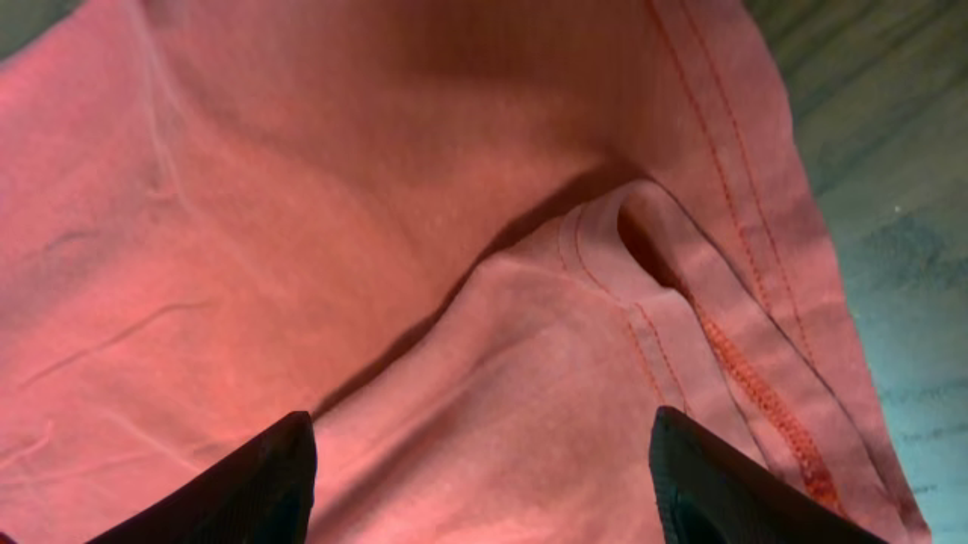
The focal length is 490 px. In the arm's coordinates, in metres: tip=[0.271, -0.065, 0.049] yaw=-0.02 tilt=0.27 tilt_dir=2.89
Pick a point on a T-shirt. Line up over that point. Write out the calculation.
T-shirt: at (451, 206)
Spot straight below the gripper: (533, 312)
Offset right in the image ≈ -0.026 m
Offset up in the image ≈ 0.031 m
Image right, in the arm's axes = (cos(yaw), sin(yaw)) = (cos(-0.02), sin(-0.02)) = (1.000, -0.020)
Image up, in the arm's axes = (-sin(yaw), cos(yaw)) = (0.020, 1.000)
Move = offset right × image right + offset up × image up = -0.026 × (1.000, -0.020) + 0.031 × (0.020, 1.000) = (-0.025, 0.032) m
Goal = tip + move = (0.271, -0.065) + (-0.025, 0.032) = (0.246, -0.033) m
Distance to move = √((-0.025)² + 0.032²) = 0.041 m
Lined up before moving (within 0.02 m)? 0.041 ≥ 0.02, so no
